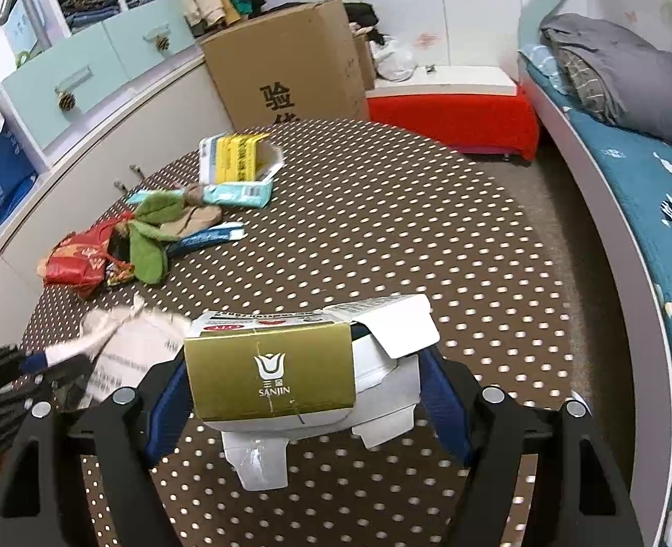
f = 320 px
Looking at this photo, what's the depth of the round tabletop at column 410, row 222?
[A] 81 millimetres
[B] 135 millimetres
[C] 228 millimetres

[C] 228 millimetres

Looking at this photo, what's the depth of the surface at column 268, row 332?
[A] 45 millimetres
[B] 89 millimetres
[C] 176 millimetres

[B] 89 millimetres

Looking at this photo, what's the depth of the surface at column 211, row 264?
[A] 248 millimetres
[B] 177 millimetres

[A] 248 millimetres

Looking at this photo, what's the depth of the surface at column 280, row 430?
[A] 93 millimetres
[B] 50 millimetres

[A] 93 millimetres

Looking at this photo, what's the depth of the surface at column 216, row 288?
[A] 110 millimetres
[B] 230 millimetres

[B] 230 millimetres

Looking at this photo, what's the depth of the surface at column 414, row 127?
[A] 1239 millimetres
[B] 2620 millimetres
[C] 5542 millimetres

[A] 1239 millimetres

